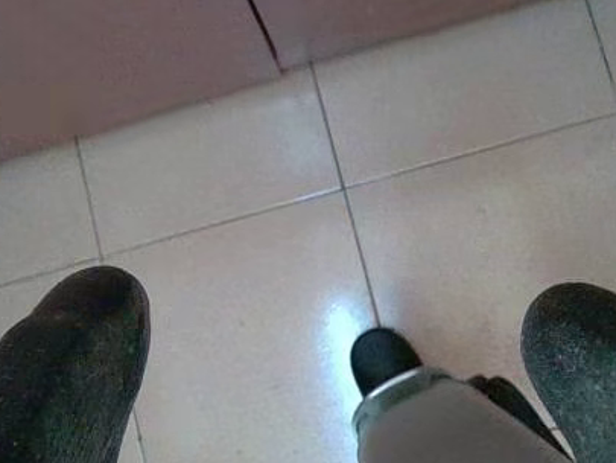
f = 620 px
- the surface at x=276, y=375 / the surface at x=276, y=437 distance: 3 inches
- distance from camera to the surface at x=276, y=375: 26 inches
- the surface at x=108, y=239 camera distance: 28 inches
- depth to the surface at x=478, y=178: 26 inches
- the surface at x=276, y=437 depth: 26 inches
